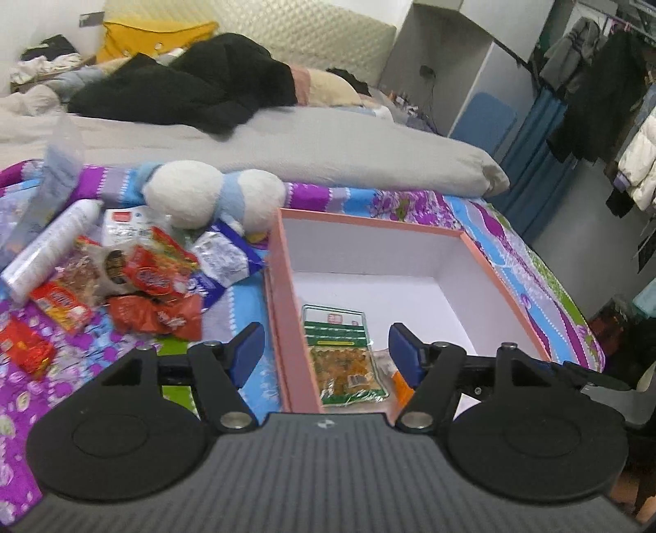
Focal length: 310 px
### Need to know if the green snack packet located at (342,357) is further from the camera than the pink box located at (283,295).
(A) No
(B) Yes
B

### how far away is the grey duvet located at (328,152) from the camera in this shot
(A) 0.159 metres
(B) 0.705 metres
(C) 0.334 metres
B

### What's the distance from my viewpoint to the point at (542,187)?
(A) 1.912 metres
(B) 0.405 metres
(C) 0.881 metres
A

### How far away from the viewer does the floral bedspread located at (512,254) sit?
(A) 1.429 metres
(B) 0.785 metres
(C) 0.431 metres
B

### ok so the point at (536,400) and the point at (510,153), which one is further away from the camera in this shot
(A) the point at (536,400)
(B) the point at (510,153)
B

